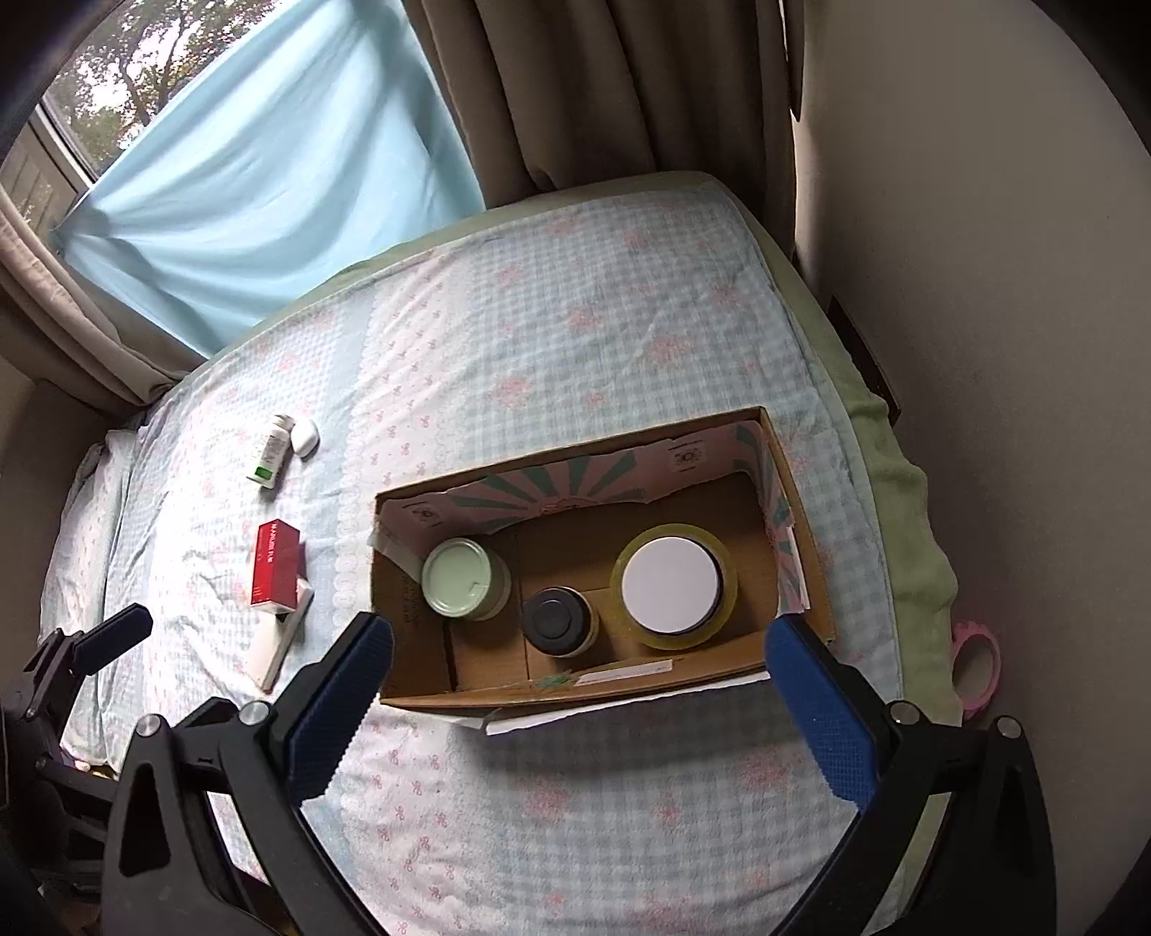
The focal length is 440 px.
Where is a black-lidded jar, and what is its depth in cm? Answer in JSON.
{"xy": [554, 620], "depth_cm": 32.3}
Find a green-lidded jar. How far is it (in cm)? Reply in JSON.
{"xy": [461, 569], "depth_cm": 36.2}
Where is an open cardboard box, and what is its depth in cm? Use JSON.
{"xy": [576, 692], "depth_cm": 25.5}
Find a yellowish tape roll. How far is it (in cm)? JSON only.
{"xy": [671, 573], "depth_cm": 30.5}
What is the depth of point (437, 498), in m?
0.346
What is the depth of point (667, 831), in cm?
26.9
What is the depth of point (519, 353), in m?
0.491
